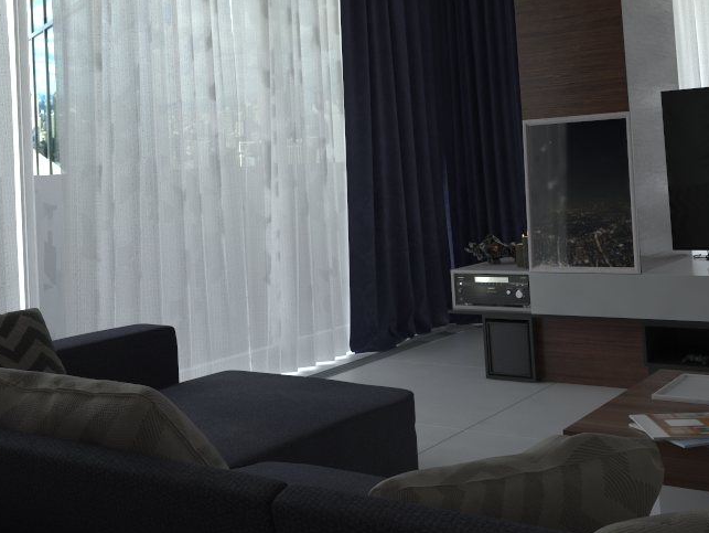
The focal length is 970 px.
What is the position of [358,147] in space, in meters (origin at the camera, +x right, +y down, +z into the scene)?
(0.03, -0.68, 5.55)

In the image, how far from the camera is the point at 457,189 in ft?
20.9

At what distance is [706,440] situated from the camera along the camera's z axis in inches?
93.6

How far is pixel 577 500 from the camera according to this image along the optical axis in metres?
1.30

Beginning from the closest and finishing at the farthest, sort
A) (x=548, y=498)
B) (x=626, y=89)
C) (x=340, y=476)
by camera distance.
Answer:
(x=548, y=498), (x=340, y=476), (x=626, y=89)

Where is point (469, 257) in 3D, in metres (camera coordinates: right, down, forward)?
(0.74, -0.06, 6.44)

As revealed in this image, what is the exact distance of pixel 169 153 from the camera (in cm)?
430

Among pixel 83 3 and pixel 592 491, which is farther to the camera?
pixel 83 3

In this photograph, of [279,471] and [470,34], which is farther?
[470,34]

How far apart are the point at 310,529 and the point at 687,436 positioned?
141cm

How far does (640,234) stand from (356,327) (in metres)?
1.80

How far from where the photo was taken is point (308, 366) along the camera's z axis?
17.0ft

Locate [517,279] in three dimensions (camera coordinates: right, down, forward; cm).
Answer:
(76, 5, 471)

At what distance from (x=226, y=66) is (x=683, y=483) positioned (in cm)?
298

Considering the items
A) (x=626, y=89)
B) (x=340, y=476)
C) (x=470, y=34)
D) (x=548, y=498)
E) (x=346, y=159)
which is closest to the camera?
(x=548, y=498)

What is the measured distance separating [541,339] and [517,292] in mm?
233

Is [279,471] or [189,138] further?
[189,138]

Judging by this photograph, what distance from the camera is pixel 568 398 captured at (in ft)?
14.2

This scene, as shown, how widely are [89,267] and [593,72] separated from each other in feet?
7.73

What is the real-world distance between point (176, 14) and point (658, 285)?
7.87 ft

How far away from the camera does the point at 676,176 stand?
438 cm

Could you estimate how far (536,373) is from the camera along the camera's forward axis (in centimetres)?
465

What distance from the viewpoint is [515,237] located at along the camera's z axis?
6260 millimetres
